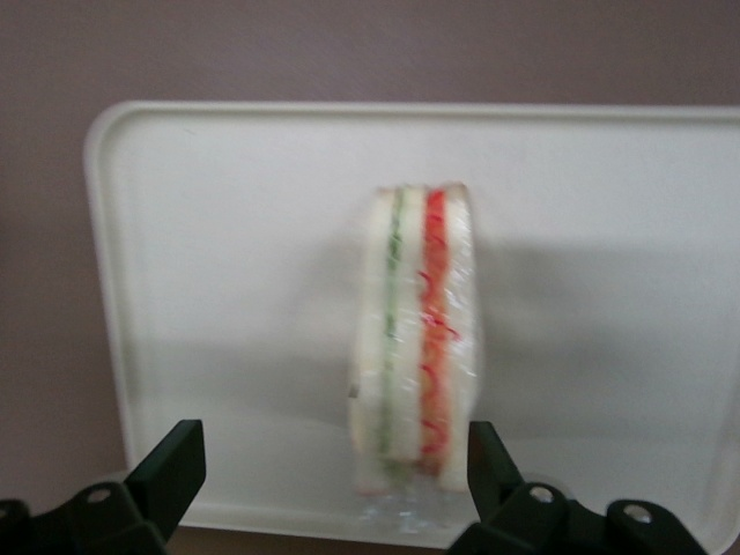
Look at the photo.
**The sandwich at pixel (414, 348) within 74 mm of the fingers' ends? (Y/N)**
Y

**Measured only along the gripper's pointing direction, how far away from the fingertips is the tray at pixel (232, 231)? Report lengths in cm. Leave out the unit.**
10

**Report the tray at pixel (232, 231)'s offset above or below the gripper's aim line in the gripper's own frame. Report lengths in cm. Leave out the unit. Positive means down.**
-7

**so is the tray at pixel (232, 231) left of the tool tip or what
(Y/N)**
Y

